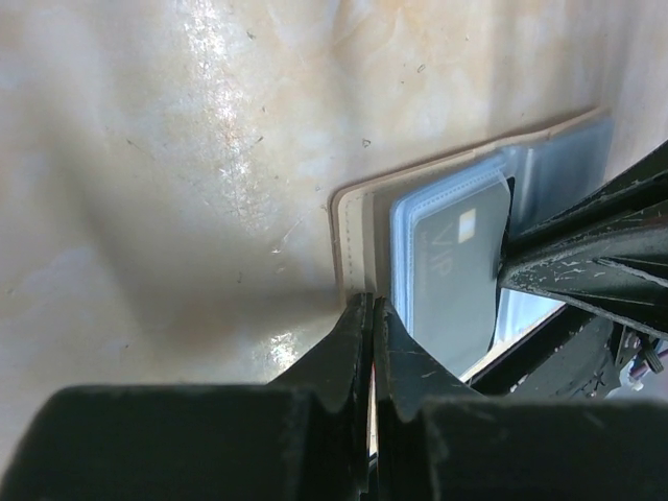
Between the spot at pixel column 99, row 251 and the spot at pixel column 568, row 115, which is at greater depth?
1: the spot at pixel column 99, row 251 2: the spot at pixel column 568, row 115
2

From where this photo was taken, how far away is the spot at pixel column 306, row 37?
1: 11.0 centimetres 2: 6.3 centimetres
1

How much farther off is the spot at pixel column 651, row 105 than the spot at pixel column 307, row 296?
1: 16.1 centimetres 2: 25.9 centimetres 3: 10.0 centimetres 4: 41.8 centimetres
3

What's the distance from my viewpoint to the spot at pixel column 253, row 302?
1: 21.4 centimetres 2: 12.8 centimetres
2

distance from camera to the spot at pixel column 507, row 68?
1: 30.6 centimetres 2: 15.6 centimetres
2

